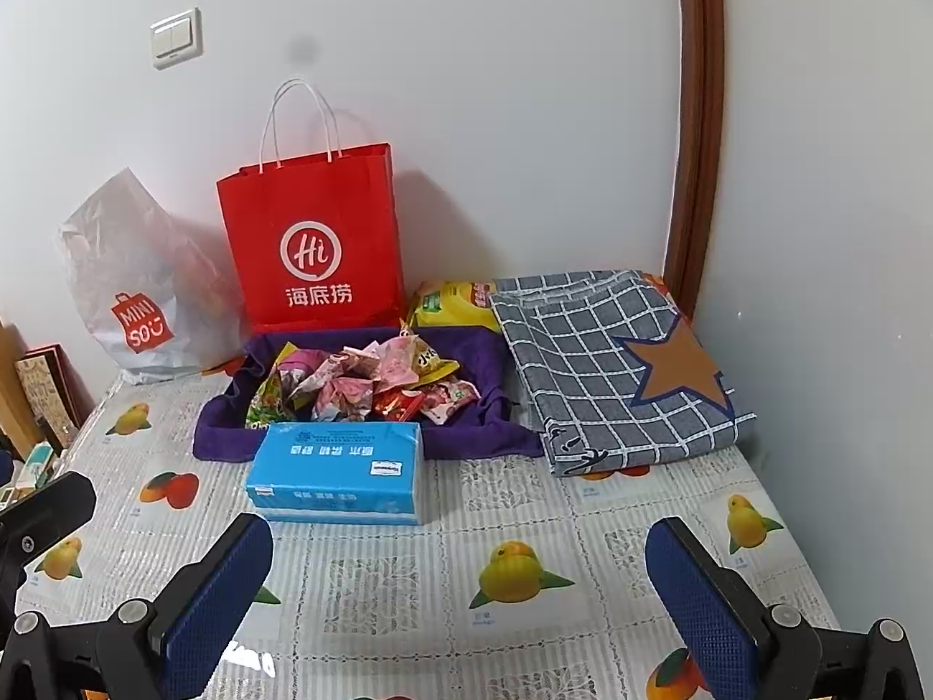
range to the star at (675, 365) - 51.5 cm.
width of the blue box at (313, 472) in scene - 9.2 cm.
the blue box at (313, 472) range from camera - 36.6 cm.
